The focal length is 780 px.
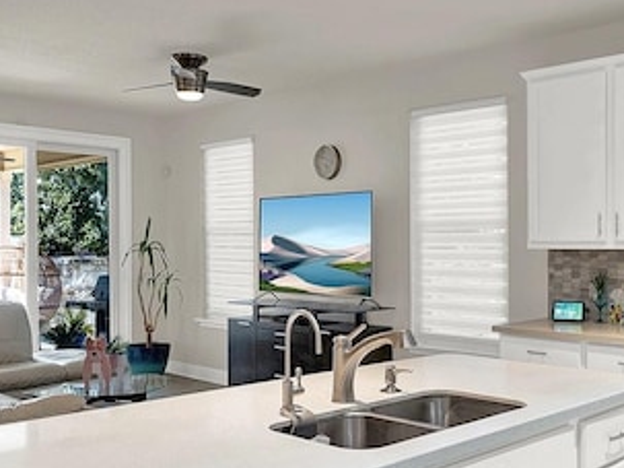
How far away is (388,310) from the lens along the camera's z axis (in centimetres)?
575

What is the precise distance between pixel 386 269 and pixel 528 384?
135 inches

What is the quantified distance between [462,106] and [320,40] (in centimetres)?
105

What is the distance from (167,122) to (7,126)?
1.56 meters

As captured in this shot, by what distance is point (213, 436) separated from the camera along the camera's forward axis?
186 cm

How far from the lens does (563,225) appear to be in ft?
14.0

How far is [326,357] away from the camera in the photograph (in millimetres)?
5662

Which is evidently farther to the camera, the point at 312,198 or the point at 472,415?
the point at 312,198

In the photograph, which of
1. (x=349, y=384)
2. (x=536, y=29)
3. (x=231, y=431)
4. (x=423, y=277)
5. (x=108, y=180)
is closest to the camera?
(x=231, y=431)

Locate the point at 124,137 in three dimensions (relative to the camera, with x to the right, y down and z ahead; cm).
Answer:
(-180, -94, 796)

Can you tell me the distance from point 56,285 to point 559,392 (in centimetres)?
617

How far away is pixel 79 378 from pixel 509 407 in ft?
13.9

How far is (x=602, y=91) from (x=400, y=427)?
8.84 ft

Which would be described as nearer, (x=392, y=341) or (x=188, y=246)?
(x=392, y=341)

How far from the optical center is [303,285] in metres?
6.28

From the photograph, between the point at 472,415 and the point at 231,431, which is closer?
the point at 231,431

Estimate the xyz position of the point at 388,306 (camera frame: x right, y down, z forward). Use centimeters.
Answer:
(58, 54, 576)

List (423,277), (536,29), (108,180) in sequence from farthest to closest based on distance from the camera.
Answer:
1. (108,180)
2. (423,277)
3. (536,29)

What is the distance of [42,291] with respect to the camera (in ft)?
24.6

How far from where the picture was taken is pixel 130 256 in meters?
8.00

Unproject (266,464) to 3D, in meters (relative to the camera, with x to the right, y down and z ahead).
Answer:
(-0.09, 0.47, 1.60)

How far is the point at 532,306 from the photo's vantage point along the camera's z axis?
4.80 meters

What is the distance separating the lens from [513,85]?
4968 mm
